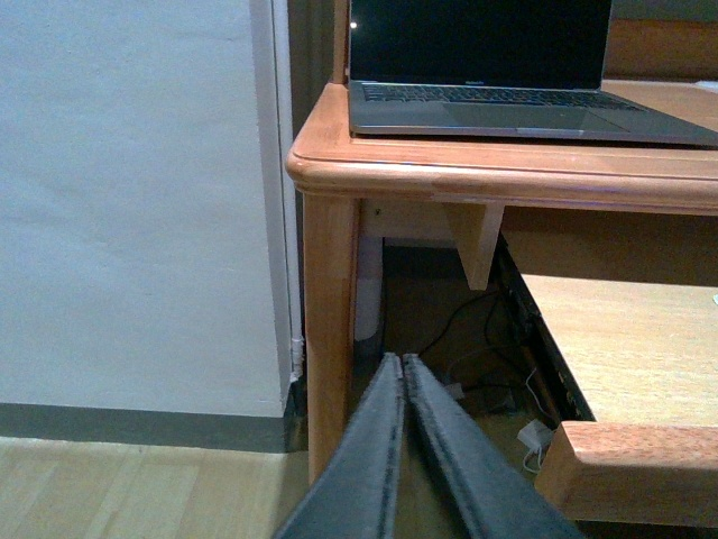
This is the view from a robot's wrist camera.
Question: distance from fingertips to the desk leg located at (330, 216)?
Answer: Close to 0.233 m.

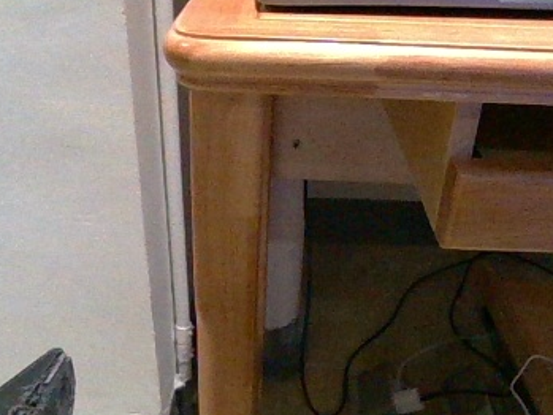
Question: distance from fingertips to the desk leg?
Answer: Close to 0.230 m.

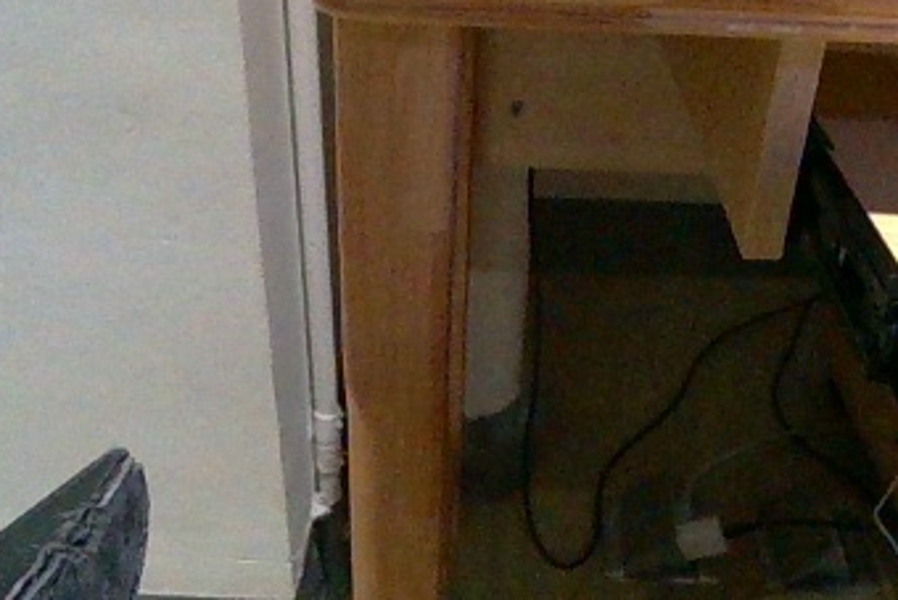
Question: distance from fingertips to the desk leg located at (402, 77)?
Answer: Close to 0.229 m.

